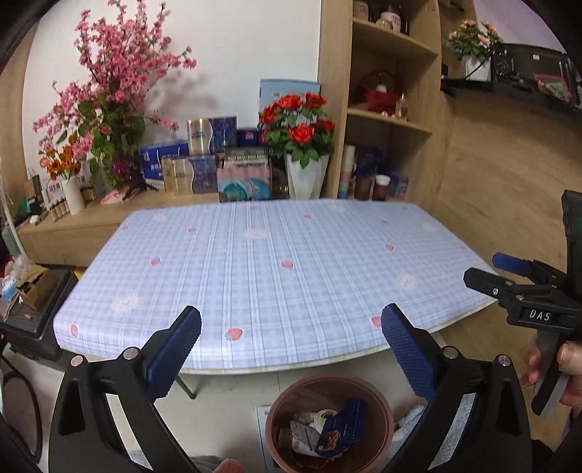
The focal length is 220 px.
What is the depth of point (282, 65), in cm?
83.0
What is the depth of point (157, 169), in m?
0.921
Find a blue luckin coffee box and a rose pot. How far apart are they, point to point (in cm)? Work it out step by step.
Blue luckin coffee box: at (152, 155), depth ≈ 88.3 cm
Rose pot: at (306, 183), depth ≈ 82.6 cm
Offset in the image plane ≈ 75.4 cm
Depth offset = 88.3 − 82.6 = 5.7 cm
Total distance = √(offset in the image plane² + depth offset²) = √(75.4² + 5.7²) = 75.6 cm
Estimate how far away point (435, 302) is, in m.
0.406
